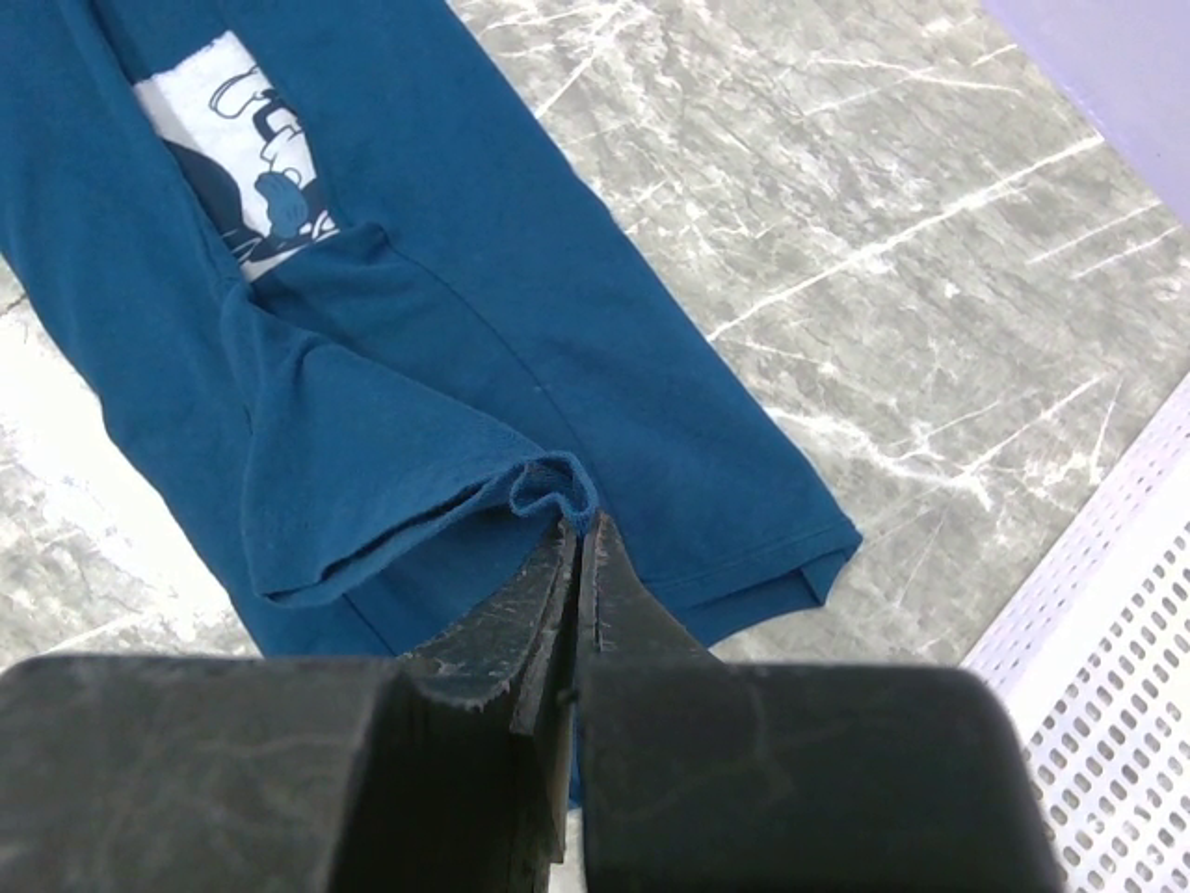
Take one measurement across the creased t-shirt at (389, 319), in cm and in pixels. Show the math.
Real span: about 22.5 cm
Edges: (164, 498), (574, 174)
Span in the image = sqrt((574 - 164)^2 + (498 - 174)^2) = 523 px
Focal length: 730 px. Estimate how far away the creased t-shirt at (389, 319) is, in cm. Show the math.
Depth = focal length * real span / span in the image = 730 * 22.5 / 523 = 31.4 cm
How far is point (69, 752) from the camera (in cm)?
3.2
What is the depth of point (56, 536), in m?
0.29
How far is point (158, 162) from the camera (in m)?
0.31
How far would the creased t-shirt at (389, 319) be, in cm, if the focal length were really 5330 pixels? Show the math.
Depth = focal length * real span / span in the image = 5330 * 22.5 / 523 = 229.3 cm
